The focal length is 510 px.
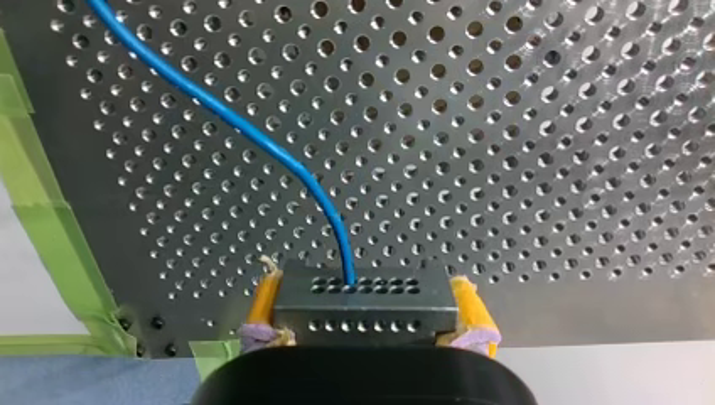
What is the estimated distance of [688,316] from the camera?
358 millimetres

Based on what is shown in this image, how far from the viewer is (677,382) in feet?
1.297

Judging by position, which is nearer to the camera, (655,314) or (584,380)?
(655,314)

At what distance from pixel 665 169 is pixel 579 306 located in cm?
11.2

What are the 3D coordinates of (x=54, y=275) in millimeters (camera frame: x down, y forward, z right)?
(45, 392, -234)

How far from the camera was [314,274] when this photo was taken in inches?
4.86

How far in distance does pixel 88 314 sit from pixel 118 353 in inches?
1.82

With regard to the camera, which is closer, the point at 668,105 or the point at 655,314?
the point at 668,105

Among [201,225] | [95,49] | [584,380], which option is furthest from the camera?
[584,380]

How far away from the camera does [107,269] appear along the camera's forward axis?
0.383 metres

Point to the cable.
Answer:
[253, 134]

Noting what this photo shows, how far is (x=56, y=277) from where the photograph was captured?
1.289 ft

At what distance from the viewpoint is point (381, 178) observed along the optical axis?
0.322 metres

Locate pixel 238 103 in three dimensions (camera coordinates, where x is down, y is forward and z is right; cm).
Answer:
(-6.7, 30.3, -7.2)

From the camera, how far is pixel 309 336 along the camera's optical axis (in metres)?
0.114

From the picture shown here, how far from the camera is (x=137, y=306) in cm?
40.1

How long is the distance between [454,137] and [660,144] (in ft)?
0.384

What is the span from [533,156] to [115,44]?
0.826 ft
